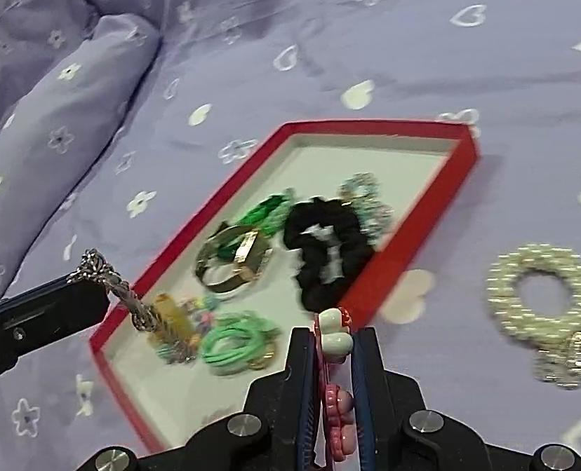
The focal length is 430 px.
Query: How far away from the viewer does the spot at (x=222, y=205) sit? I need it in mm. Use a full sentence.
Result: Seen from the camera, the spot at (x=222, y=205) lies at a depth of 401 mm.
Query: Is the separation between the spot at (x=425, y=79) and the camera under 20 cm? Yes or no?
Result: No
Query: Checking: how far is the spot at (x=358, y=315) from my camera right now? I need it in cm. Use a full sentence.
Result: From the viewpoint of this photo, the spot at (x=358, y=315) is 23.0 cm away.
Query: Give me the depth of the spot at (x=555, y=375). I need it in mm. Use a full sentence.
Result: The estimated depth of the spot at (x=555, y=375) from the camera is 161 mm.
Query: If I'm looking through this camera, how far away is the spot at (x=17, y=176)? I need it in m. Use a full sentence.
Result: The range from the camera to the spot at (x=17, y=176) is 0.604 m.
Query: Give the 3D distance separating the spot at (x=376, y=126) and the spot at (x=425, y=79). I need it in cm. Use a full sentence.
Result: The spot at (x=425, y=79) lies at a distance from the spot at (x=376, y=126) of about 8.3 cm.
